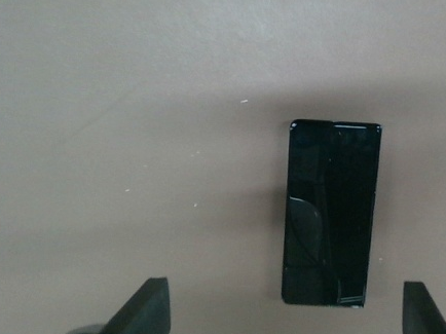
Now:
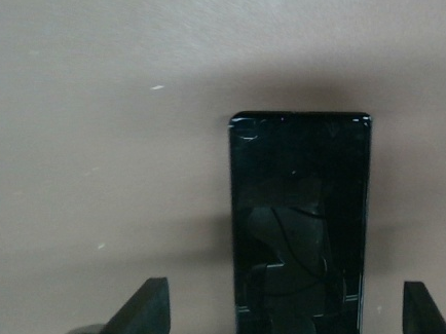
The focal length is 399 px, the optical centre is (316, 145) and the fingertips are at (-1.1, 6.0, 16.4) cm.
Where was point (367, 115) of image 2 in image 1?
[379, 125]
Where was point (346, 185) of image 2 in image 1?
[364, 171]
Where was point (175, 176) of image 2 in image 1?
[249, 160]
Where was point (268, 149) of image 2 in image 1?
[314, 146]
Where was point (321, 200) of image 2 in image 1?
[346, 181]
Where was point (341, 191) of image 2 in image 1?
[360, 175]
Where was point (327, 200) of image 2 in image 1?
[350, 181]
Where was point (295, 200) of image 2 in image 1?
[329, 180]
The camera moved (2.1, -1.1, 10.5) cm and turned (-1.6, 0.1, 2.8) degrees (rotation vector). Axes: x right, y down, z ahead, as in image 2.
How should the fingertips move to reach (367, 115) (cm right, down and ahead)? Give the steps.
Match in image 1: (379, 125)
Lens distortion: small
Corrected for the turn = (379, 125) rotated by (1.6, -0.1, -2.8) degrees = (377, 111)
Shift in x = 377 - 367 = 10 px
Pixels from centre = 377 - 316 = 61 px
Depth = (focal length * move right - pixels from centre * move ahead) / shift = (399 * 2.1 - 61 * 10.5) / 10 = (837.9 - 640.5) / 10 = 197.4 / 10 = 19.7 cm
Right of the camera = (x - centre x) * depth / focal length = (367 - 316) * 19.7 / 399 = 2.5 cm
Down from the camera = (y - centre y) * depth / focal length = (115 - 145) * 19.7 / 399 = -1.5 cm
From the fingertips = (right, down, depth) - fingertips = (2.5, -1.5, 19.7) - (-1.1, 6.0, 16.4) = (3.6, -7.5, 3.3) cm
Would closing now pinch that exact spot? no
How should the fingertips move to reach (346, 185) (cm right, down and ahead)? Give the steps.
Match in image 1: (364, 171)
Lens distortion: small
Corrected for the turn = (364, 171) rotated by (1.6, -0.1, -2.8) degrees = (364, 157)
Shift in y = 157 - 185 = -28 px
Pixels from centre = 157 - 145 = 12 px
Depth = (focal length * move down - pixels from centre * move ahead) / shift = (399 * (-1.1) - 12 * 10.5) / (-28) = (-438.9 - 126) / (-28) = -564.9 / (-28) = 20.2 cm
Right of the camera = (x - centre x) * depth / focal length = (346 - 316) * 20.2 / 399 = 1.5 cm
Down from the camera = (y - centre y) * depth / focal length = (185 - 145) * 20.2 / 399 = 2.0 cm
From the fingertips = (right, down, depth) - fingertips = (1.5, 2.0, 20.2) - (-1.1, 6.0, 16.4) = (2.6, -4.0, 3.8) cm
Would closing now pinch that exact spot? no
